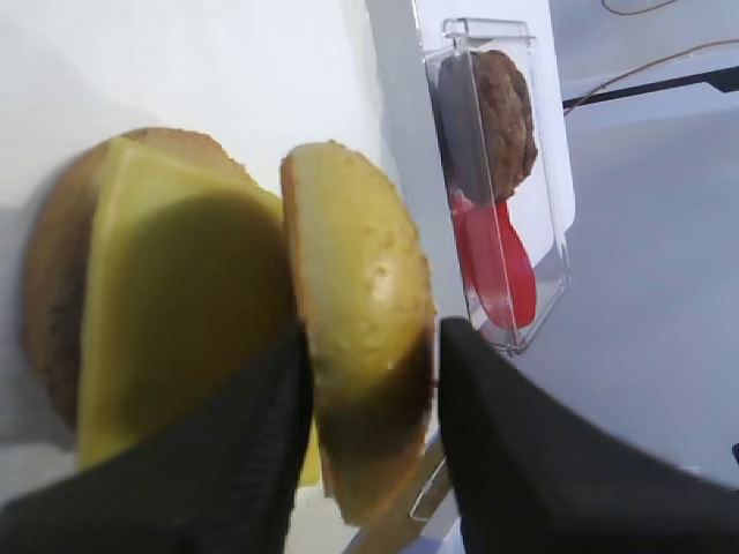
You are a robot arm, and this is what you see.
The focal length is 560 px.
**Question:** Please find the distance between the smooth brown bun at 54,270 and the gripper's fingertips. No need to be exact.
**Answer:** 9 cm

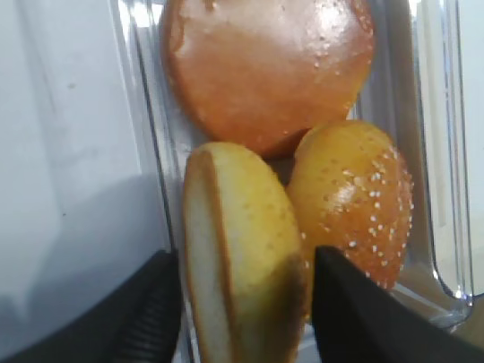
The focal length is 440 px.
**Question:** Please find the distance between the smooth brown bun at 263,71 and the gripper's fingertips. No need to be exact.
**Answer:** 10 cm

